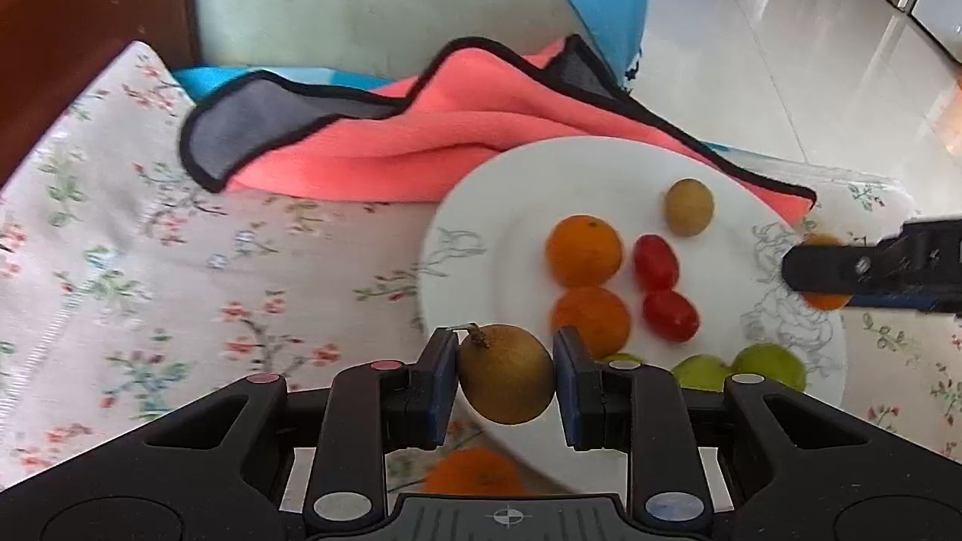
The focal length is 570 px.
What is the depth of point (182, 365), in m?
0.192
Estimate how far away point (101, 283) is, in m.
0.211
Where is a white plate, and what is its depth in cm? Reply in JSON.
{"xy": [479, 227], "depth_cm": 25.8}
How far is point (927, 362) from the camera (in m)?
0.260
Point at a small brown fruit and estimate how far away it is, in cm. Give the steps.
Position in the image: (507, 373)
Edge pixels: (506, 325), (506, 424)
Apparent span = 424 - 325 = 99 px
True span ≈ 2.5 cm
Distance = focal length × true span / apparent span = 570 × 2.5 / 99 = 14.4 cm
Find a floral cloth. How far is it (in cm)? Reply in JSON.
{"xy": [92, 273], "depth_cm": 21.1}
